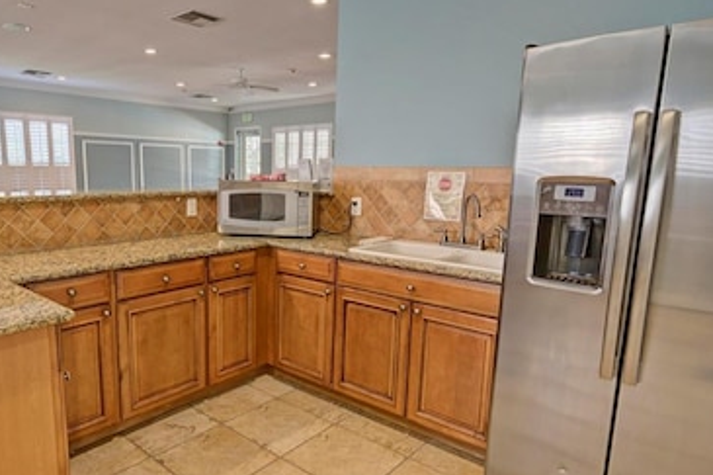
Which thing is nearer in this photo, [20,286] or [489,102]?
[20,286]

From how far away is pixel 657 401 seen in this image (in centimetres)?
163

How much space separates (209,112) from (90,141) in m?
3.05

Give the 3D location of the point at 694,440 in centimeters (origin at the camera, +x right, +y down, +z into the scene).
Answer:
(97, 61, 160)

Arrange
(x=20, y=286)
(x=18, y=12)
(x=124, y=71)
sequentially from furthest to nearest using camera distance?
(x=124, y=71) > (x=18, y=12) > (x=20, y=286)

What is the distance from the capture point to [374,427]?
250 centimetres

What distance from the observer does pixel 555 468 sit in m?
1.81

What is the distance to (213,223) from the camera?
121 inches

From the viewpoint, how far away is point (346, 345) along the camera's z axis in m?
2.55

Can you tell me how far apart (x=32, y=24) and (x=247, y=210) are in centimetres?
348

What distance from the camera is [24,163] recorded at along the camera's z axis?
7.19 meters

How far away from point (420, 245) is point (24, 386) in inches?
81.2

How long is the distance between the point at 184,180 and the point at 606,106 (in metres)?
9.77

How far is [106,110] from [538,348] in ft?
29.9

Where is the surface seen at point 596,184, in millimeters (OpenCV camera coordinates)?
(729, -163, 1671)

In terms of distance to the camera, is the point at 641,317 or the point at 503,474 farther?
the point at 503,474

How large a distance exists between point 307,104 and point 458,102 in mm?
7348

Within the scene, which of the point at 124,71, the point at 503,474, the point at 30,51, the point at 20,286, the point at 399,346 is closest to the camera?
the point at 20,286

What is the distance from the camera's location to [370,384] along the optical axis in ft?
8.17

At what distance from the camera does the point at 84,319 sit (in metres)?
1.90

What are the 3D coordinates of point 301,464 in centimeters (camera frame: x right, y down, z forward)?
(-27, 104, 211)

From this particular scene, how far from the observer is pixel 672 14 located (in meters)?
2.15
